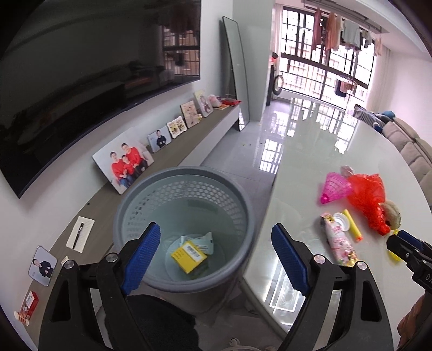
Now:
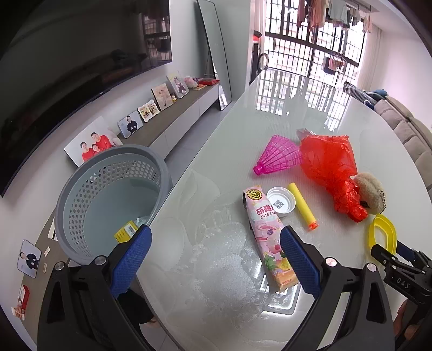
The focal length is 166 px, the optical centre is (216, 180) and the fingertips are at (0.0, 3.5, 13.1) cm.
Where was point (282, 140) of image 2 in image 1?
[338, 177]
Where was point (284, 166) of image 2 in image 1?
[340, 197]
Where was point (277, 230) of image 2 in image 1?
[345, 242]
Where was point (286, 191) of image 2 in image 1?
[342, 215]
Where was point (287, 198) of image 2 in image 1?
[343, 220]
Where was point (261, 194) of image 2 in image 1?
[332, 218]
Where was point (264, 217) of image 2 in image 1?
[337, 234]
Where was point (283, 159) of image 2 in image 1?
[340, 192]
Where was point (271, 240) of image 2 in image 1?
[342, 248]
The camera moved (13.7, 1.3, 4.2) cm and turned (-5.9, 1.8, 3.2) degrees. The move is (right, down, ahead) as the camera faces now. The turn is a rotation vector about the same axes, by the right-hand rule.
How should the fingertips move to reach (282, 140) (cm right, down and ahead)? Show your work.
Same point in image 1: (338, 177)
Lens distortion: too large to triangulate
Depth ≈ 23.0 cm
Right of the camera ≈ 10.0 cm
Down from the camera ≈ -5.9 cm
Offset = (right, down, depth) - fingertips = (10.0, -5.9, 23.0) - (0.0, 3.5, 13.1) = (10.0, -9.4, 9.9) cm
Would the fingertips close on that exact spot? no
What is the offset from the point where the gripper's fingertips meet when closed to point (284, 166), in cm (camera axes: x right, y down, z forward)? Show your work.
Same point in image 1: (340, 197)
Lens distortion: too large to triangulate
Depth ≈ 22.2 cm
Right of the camera ≈ 9.8 cm
Down from the camera ≈ -1.9 cm
Offset = (right, down, depth) - fingertips = (9.8, -1.9, 22.2) - (0.0, 3.5, 13.1) = (9.8, -5.4, 9.1) cm
Would the fingertips close on that exact spot? no
